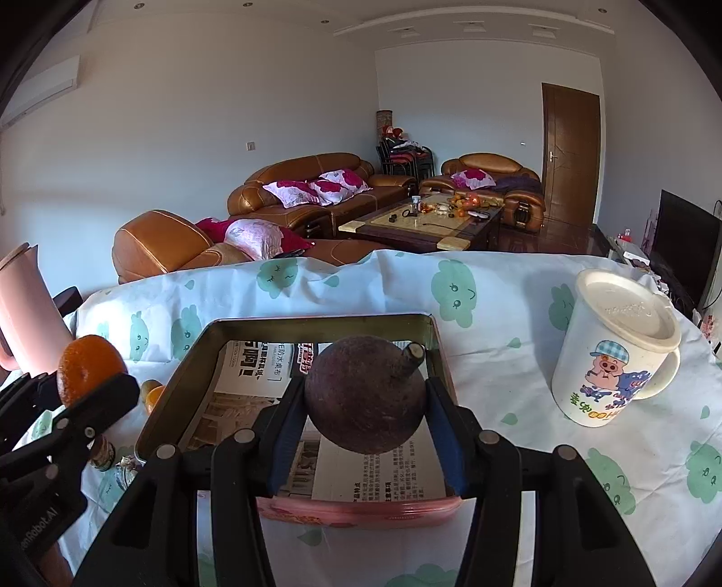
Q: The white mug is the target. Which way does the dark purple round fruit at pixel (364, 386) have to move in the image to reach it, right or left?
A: Right
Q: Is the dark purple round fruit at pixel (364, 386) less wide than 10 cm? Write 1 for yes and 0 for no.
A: 1
